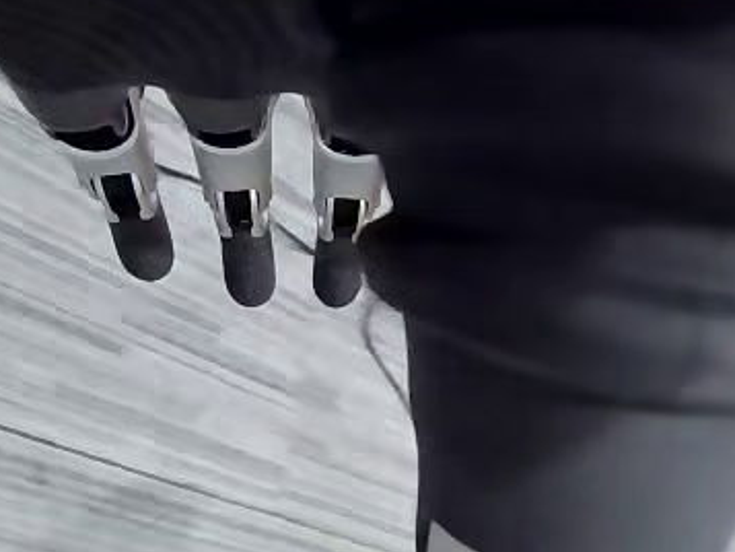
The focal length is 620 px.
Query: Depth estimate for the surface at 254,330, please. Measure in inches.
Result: 26.9
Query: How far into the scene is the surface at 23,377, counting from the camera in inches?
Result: 21.0
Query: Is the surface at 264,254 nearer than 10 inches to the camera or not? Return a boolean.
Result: true
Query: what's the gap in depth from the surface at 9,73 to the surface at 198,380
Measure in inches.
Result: 21.0
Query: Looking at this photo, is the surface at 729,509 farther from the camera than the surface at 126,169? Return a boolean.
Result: false
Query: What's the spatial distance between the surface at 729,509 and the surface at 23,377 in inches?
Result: 22.9
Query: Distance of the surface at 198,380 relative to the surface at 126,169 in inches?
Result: 20.3
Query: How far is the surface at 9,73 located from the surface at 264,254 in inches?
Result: 3.9
